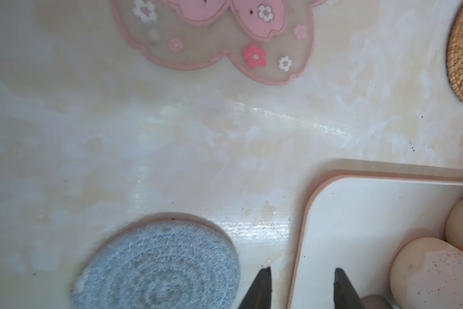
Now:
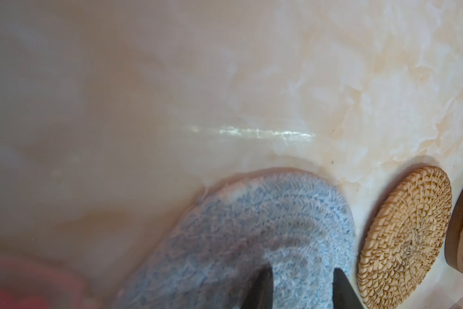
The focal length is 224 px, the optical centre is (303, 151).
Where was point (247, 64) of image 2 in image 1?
out of view
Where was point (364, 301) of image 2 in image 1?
[451, 73]
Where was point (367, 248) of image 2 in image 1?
[458, 24]
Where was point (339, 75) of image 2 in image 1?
out of view
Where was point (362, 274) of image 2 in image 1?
[452, 44]
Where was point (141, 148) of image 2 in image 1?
out of view
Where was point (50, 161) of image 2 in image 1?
out of view
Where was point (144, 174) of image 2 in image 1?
out of view
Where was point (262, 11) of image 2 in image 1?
out of view
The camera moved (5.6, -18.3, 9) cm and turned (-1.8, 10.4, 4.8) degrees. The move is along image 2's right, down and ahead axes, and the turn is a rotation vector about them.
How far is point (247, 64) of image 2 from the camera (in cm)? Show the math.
In image 1: out of view, so can't triangulate
Depth: about 7.9 cm
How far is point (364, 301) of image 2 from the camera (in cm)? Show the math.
In image 1: (451, 73)
Lens distortion: small, but non-square pixels can throw off triangulation
Depth: about 14.9 cm
